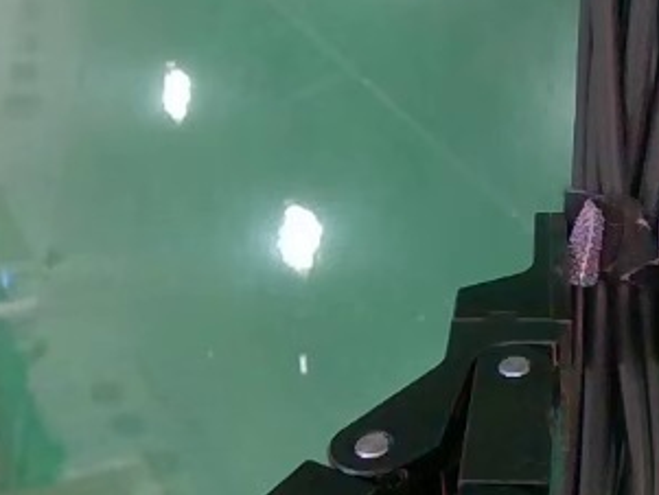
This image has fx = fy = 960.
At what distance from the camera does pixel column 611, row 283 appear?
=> Roughly 5.7 in.
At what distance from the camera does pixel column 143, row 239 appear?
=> Roughly 38.2 in.
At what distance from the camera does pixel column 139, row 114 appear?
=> Roughly 37.1 in.
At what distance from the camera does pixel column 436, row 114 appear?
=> Roughly 22.7 in.
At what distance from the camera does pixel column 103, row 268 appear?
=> Roughly 41.7 in.
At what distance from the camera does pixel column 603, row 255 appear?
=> Roughly 5.6 in.
